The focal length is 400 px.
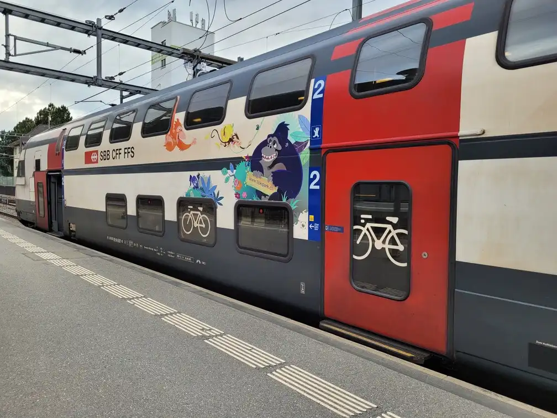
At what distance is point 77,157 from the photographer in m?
10.2

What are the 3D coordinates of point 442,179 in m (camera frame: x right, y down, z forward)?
(1.35, -0.24, 3.25)

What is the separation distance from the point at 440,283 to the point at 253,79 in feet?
11.4

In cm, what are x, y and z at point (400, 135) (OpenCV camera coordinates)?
(109, -66, 353)

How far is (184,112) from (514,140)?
16.1 feet

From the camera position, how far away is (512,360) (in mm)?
2877

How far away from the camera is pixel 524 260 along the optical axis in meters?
2.80

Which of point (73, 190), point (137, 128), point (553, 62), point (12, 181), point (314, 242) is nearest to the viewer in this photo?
point (553, 62)

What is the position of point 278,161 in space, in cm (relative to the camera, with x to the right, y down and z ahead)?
(0, -57, 475)

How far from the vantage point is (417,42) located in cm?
358

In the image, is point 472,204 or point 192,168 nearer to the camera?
point 472,204

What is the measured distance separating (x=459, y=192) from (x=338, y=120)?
4.78 ft

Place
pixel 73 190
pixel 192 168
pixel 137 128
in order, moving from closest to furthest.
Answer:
pixel 192 168 → pixel 137 128 → pixel 73 190

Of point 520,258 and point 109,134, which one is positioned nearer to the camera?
point 520,258

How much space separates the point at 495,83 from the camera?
9.68 feet

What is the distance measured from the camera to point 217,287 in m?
6.11

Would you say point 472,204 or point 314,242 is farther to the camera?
point 314,242

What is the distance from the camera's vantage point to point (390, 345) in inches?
144

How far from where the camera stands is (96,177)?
9320 millimetres

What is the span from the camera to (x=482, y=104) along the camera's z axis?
3.02m

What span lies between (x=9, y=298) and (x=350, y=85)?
206 inches

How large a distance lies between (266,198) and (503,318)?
2.89 m

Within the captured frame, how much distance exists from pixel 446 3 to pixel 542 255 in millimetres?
2277
